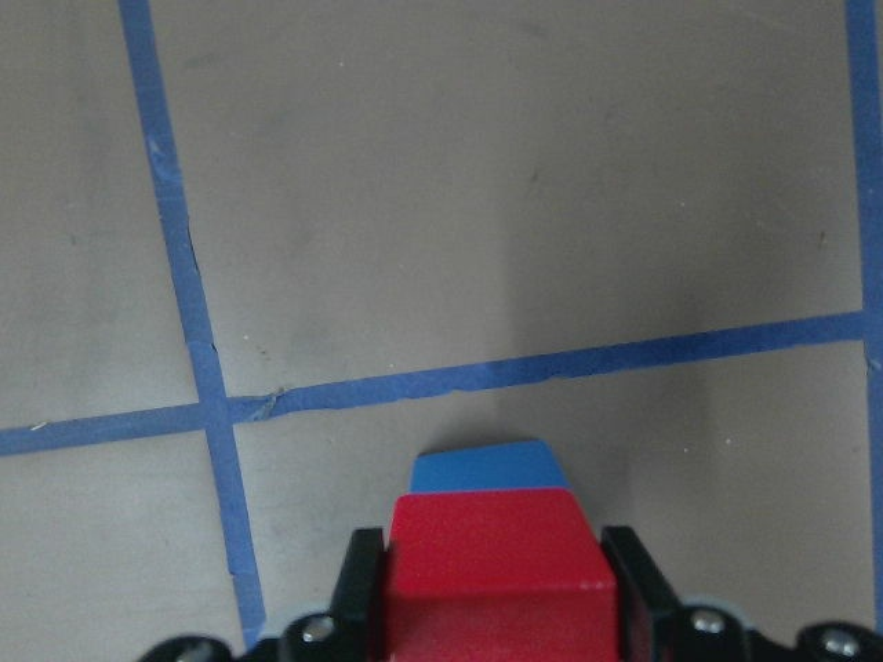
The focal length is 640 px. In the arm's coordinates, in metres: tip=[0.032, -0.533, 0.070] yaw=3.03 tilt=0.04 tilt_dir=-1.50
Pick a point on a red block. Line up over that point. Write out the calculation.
Red block: at (501, 575)
Spot straight below the gripper: (491, 561)
Gap right in the picture ≈ 0.001 m
Gap up in the picture ≈ 0.007 m (measured parallel to the ground, though from here the point appears below the landing spot)
Picture right, in the arm's axes = (cos(yaw), sin(yaw)) = (cos(3.03), sin(3.03)) = (-0.994, 0.111)
Picture up, in the arm's axes = (-sin(yaw), cos(yaw)) = (-0.111, -0.994)
Move = gap right · picture right + gap up · picture up = 0.001 · (-0.994, 0.111) + 0.007 · (-0.111, -0.994) = (-0.002, -0.007) m
New position = tip + move = (0.032, -0.533) + (-0.002, -0.007) = (0.030, -0.540) m
Distance to move = √((-0.002)² + (-0.007)²) = 0.007 m
Lined up to begin with (within 0.02 m)? 0.007 < 0.02, so yes
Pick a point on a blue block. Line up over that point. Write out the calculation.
Blue block: at (519, 465)
Spot straight below the gripper: (491, 561)
Gap right in the picture ≈ 0.013 m
Gap up in the picture ≈ 0.010 m
Picture right, in the arm's axes = (cos(yaw), sin(yaw)) = (cos(3.03), sin(3.03)) = (-0.994, 0.111)
Picture up, in the arm's axes = (-sin(yaw), cos(yaw)) = (-0.111, -0.994)
Move = gap right · picture right + gap up · picture up = 0.013 · (-0.994, 0.111) + 0.010 · (-0.111, -0.994) = (-0.014, -0.008) m
New position = tip + move = (0.032, -0.533) + (-0.014, -0.008) = (0.018, -0.541) m
Distance to move = √((-0.014)² + (-0.008)²) = 0.016 m
Lined up to begin with (within 0.02 m)? 0.016 < 0.02, so yes
